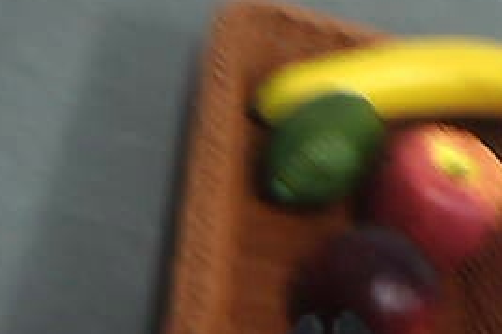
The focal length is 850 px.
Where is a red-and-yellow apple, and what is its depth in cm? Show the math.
Location: (441, 187)
Opposite edges: (387, 150), (495, 230)
Size in the image = sqrt((495 - 387)**2 + (230 - 150)**2) = 134 px
Real size ~ 6.5 cm
Depth = focal length * real size / size in the image = 850 * 6.5 / 134 = 41.2 cm
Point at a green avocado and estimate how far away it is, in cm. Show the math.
Location: (321, 150)
Opposite edges: (274, 197), (368, 103)
Size in the image = sqrt((368 - 274)**2 + (197 - 103)**2) = 133 px
Real size ~ 7.2 cm
Depth = focal length * real size / size in the image = 850 * 7.2 / 133 = 46.0 cm
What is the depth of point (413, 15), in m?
0.706
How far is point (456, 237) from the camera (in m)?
0.406
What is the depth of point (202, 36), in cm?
56.0
